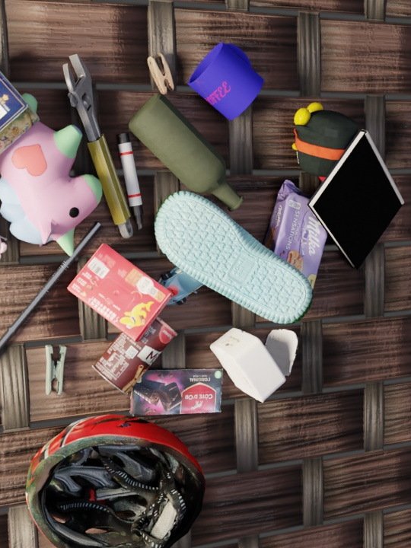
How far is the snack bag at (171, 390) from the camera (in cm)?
112.0
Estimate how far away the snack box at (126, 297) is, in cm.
103.4
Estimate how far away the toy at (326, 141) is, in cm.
111.8
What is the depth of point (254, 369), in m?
1.062
